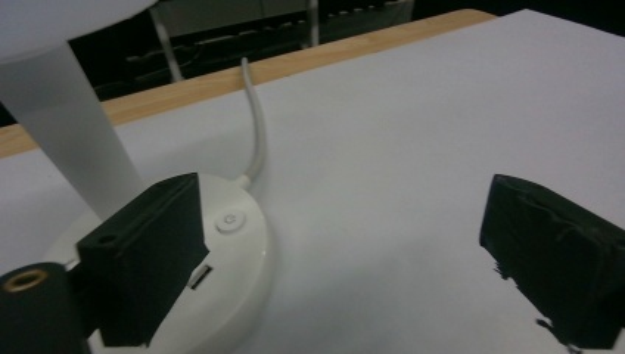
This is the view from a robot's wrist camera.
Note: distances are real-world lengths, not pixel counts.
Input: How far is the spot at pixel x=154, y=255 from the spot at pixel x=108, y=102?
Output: 0.360 metres.
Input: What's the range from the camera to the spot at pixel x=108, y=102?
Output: 0.357 metres.
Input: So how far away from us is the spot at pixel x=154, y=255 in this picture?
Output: 0.071 metres.
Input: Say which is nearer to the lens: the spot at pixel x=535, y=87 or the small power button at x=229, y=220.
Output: The small power button at x=229, y=220.
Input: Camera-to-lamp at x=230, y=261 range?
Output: 0.156 metres.
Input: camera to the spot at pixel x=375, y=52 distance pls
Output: 0.409 metres.
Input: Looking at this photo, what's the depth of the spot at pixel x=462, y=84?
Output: 0.324 metres.
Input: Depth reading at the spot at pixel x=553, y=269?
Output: 0.068 metres.
